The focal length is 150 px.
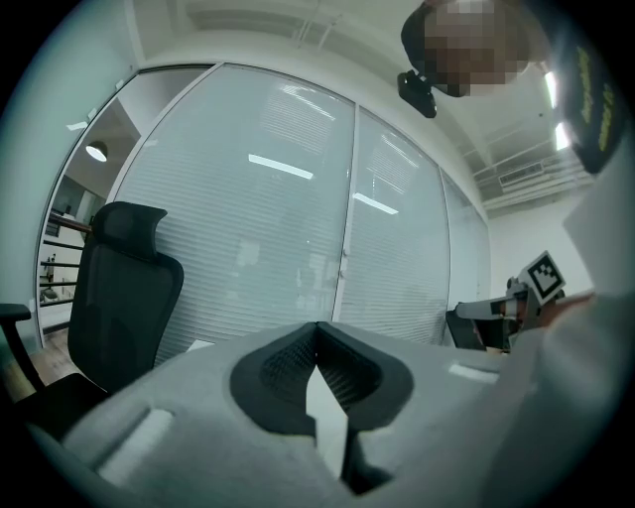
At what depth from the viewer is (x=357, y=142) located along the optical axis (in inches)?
31.48

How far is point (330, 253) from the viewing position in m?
0.66

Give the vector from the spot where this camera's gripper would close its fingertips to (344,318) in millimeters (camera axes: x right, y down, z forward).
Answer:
(111, 251, 531)

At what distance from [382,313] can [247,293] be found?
661 mm

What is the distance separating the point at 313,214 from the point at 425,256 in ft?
2.74

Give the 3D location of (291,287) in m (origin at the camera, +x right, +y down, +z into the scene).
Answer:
(-0.109, 0.141, 0.581)

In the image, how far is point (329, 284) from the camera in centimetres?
63.8

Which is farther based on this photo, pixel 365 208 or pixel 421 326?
pixel 421 326

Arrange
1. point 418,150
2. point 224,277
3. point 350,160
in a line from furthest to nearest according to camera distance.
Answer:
point 418,150, point 350,160, point 224,277

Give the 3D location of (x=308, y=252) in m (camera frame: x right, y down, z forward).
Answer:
(-0.044, 0.002, 0.620)

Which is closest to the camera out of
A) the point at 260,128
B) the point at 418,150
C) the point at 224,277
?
the point at 224,277

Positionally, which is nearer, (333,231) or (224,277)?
(224,277)

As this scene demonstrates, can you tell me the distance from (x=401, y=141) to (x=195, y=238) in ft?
5.20

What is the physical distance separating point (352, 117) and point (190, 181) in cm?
107.4

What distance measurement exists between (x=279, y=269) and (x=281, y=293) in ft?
0.31

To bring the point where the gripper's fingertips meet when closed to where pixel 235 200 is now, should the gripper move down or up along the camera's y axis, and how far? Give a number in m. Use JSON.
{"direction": "up", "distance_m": 0.256}

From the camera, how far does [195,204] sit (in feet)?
1.56

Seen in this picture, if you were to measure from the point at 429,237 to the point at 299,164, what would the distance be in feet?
3.31

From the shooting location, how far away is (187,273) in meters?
0.45

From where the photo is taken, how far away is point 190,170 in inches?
18.33

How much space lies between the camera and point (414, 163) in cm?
103.7

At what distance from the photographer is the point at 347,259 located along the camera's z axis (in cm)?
67.6

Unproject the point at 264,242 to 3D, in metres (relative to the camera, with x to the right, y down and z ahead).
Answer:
(-0.210, -0.037, 0.562)

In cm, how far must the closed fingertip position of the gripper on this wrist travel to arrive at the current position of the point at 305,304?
51.4

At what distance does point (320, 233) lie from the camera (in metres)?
0.65

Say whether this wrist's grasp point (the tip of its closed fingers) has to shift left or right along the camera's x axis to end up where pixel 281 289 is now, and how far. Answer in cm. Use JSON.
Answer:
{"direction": "left", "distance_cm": 15.4}
